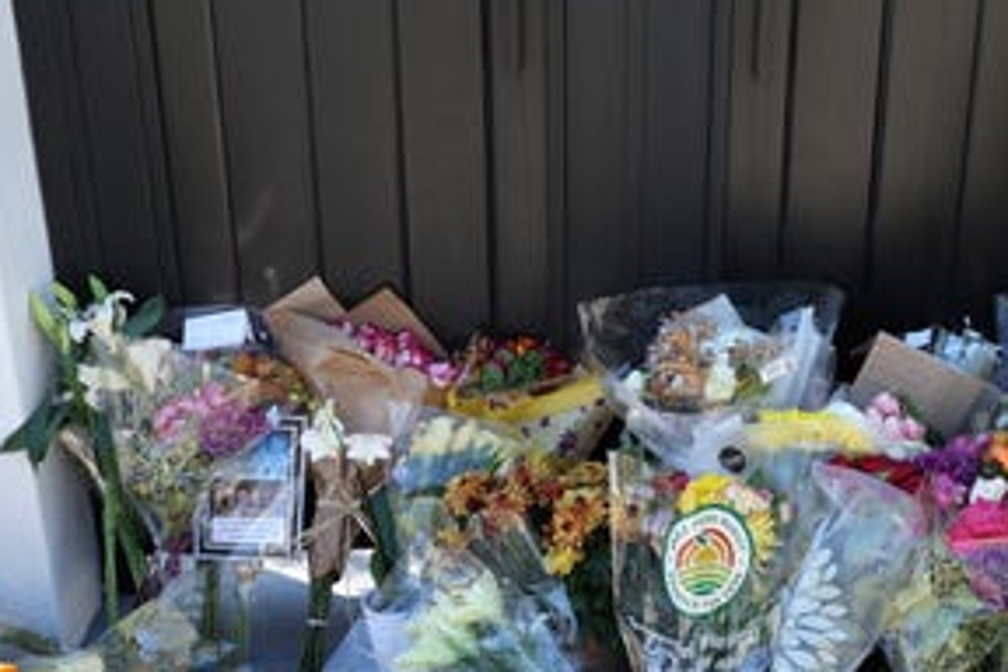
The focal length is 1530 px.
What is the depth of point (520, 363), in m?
3.43
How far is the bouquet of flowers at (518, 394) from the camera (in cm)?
330.1
